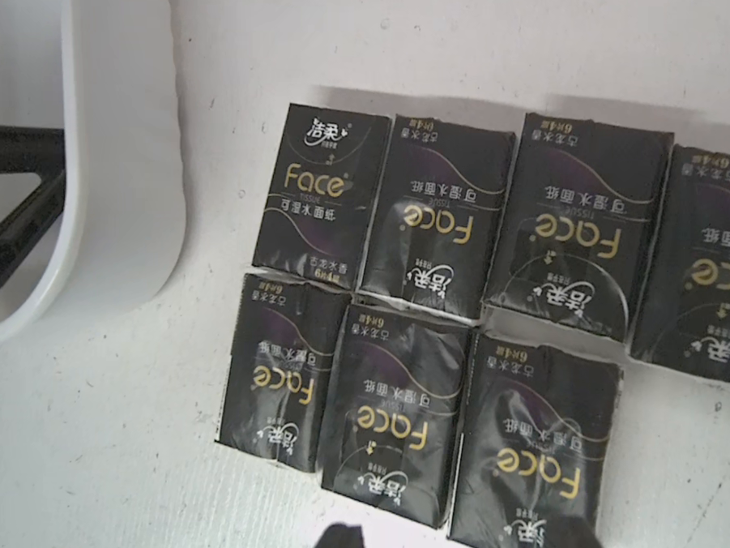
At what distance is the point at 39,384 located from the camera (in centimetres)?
28.8

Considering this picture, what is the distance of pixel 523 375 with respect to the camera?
0.167m

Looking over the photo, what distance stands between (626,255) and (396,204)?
75 millimetres

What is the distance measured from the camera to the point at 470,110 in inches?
7.82

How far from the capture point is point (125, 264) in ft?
0.747

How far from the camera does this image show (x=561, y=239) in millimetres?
162

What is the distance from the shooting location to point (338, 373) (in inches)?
7.72

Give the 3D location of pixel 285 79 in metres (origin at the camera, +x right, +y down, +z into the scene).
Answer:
(-0.033, -0.079, 0.232)

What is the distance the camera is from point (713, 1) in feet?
0.542

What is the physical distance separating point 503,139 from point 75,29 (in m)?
0.161

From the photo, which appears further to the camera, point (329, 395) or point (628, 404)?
point (329, 395)

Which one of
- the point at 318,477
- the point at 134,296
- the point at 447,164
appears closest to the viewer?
the point at 447,164

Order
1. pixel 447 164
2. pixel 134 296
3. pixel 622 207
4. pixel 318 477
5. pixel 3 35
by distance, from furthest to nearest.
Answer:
pixel 3 35 → pixel 134 296 → pixel 318 477 → pixel 447 164 → pixel 622 207

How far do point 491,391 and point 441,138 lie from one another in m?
0.078

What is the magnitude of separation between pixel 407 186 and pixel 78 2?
14.1cm

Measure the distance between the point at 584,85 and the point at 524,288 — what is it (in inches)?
2.87

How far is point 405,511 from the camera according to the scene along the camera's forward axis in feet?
0.607

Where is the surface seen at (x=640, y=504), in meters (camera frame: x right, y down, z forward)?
(0.088, 0.067, 0.173)

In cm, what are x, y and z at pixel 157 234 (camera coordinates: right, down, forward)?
(-8.6, -1.6, 23.4)

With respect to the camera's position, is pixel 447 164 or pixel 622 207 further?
pixel 447 164

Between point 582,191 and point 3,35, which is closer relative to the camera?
point 582,191

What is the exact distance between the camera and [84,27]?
0.206 meters

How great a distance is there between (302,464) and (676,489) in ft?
0.401
